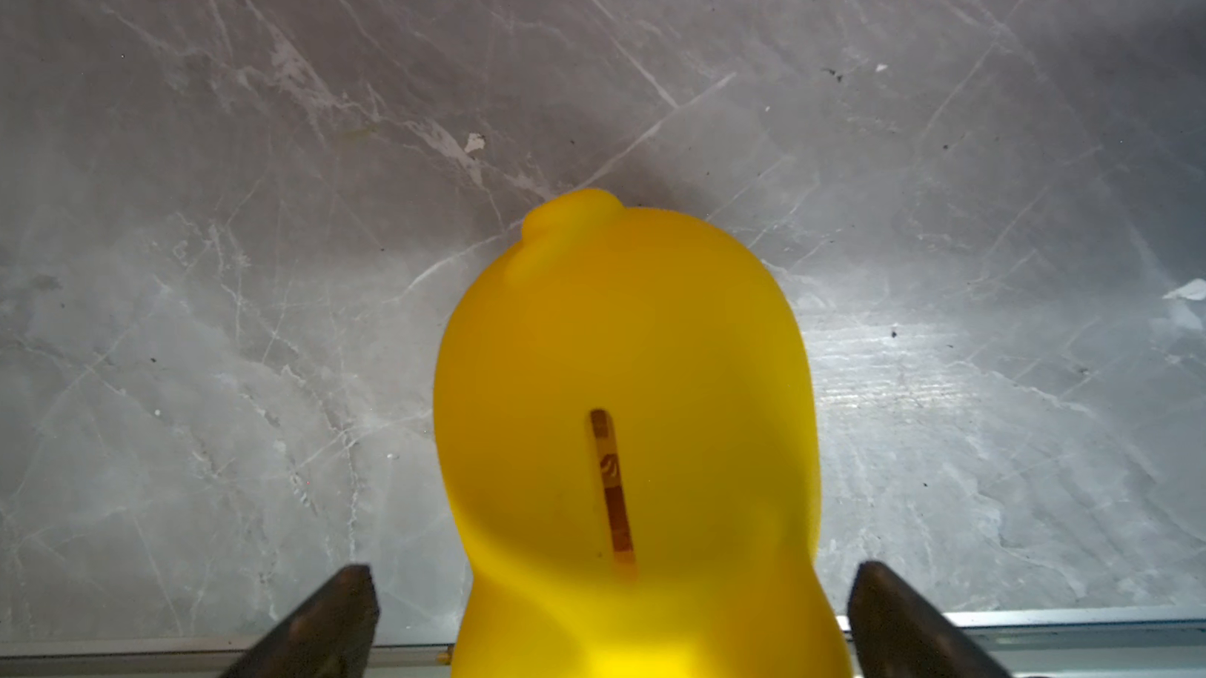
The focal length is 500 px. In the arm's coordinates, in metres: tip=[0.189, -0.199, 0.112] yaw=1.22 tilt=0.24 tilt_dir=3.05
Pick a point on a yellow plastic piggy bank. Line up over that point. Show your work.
Yellow plastic piggy bank: pixel (624, 413)
Where the gripper would land: (632, 384)
Gap right in the image ≈ 0.001 m
Gap up in the image ≈ 0.031 m (measured in the arm's xy plane; from this camera angle, the point appears below the landing spot)
Image right, in the arm's axes = (cos(yaw), sin(yaw)) = (cos(1.22), sin(1.22)) = (0.344, 0.939)
Image up, in the arm's axes = (-sin(yaw), cos(yaw)) = (-0.939, 0.344)
Move = gap right × image right + gap up × image up = 0.001 × (0.344, 0.939) + 0.031 × (-0.939, 0.344) = (-0.029, 0.012) m
New position = tip + move = (0.189, -0.199) + (-0.029, 0.012) = (0.160, -0.187) m
Length of the move = √((-0.029)² + 0.012²) = 0.031 m
Already lined up (within 0.02 m)? 0.031 ≥ 0.02, so no
